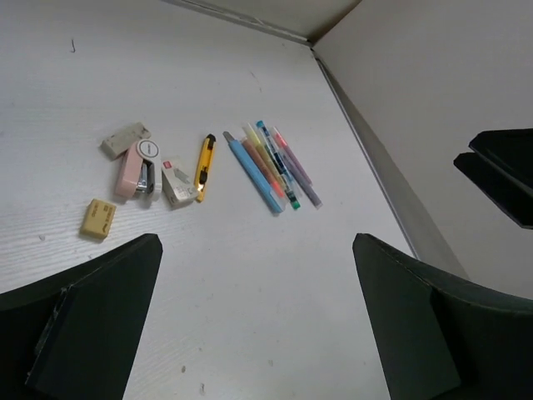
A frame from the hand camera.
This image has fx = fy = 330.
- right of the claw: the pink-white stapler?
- No
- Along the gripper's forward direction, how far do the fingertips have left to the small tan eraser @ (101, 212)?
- 107 mm
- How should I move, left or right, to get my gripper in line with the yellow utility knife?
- Left
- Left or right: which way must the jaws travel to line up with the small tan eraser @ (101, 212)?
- Left
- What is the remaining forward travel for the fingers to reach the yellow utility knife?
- 252 mm
